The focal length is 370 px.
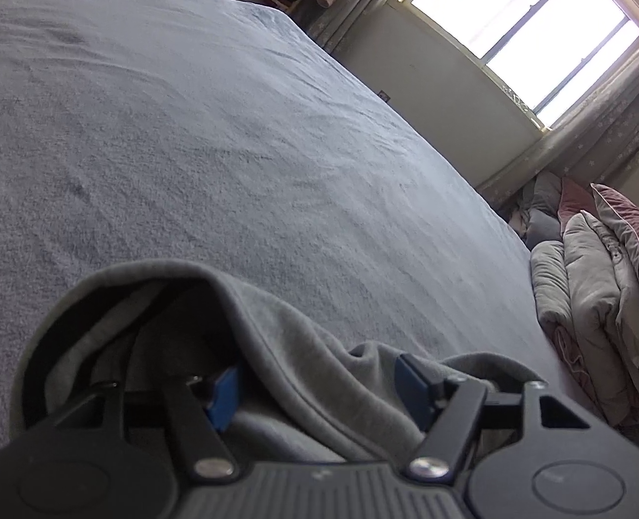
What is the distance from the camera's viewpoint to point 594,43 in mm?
1656

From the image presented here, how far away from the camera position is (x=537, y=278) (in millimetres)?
1000

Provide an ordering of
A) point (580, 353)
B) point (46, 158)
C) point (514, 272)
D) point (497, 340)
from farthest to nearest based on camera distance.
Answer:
1. point (514, 272)
2. point (580, 353)
3. point (497, 340)
4. point (46, 158)

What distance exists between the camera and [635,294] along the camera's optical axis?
65.5 cm

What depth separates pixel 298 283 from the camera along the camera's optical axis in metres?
0.34

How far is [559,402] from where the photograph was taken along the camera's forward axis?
0.248 feet

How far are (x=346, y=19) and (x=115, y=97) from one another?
7.046 ft

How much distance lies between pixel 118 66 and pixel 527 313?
95.8cm

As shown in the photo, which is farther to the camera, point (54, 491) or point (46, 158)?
point (46, 158)

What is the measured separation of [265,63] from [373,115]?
0.42 meters

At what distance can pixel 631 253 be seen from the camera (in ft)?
2.34

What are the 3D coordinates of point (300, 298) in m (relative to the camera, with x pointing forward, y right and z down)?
(0.333, -0.018, 0.036)

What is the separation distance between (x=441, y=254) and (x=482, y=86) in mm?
1968

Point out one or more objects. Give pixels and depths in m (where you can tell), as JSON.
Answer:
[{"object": "blue-grey bed sheet", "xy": [227, 148], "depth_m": 0.420}, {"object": "sweatshirt", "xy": [286, 321]}]

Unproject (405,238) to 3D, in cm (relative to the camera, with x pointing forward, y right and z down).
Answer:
(58.4, 13.8, -3.4)

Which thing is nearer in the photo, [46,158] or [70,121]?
[46,158]

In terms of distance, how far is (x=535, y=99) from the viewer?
204.1 centimetres

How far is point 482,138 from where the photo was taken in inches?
85.59
